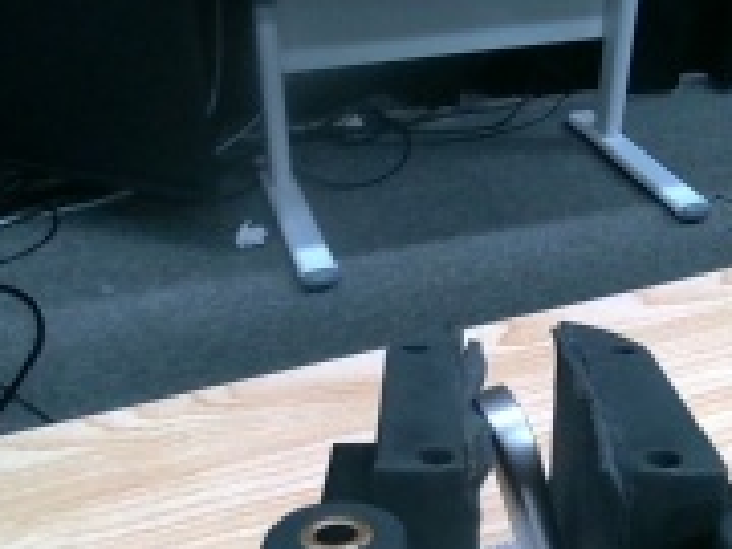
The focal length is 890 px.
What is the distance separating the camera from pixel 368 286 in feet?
4.986

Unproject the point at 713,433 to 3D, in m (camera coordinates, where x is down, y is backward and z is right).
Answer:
(0.061, -0.330, 0.135)

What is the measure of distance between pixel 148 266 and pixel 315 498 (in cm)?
134.0

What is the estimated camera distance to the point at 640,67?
7.010 ft

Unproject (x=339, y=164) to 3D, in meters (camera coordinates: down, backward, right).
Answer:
(-0.227, -1.899, -0.052)

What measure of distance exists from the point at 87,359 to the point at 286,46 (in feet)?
2.274

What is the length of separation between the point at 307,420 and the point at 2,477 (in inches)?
4.47

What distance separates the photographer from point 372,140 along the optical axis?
1.993 m

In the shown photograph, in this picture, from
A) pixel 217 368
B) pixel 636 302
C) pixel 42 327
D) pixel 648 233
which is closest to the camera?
pixel 636 302

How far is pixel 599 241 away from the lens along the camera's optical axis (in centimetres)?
161.2

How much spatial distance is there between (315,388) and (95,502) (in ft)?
0.313

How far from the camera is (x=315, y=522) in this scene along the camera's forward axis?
2.81 inches

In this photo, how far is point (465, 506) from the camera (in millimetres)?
77

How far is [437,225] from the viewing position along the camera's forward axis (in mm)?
1685

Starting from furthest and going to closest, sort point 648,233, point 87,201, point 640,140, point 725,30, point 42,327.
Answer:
point 725,30 > point 640,140 > point 87,201 > point 648,233 > point 42,327

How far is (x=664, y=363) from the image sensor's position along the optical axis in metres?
0.365

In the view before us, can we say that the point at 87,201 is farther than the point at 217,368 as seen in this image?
Yes

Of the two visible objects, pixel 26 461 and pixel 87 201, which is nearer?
pixel 26 461

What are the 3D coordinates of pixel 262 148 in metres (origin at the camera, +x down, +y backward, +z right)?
(-0.251, -1.837, -0.206)

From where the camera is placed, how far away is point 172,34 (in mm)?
1410

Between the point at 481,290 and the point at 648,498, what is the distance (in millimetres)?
1437

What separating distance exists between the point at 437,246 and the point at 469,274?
0.108m

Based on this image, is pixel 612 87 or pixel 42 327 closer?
pixel 42 327
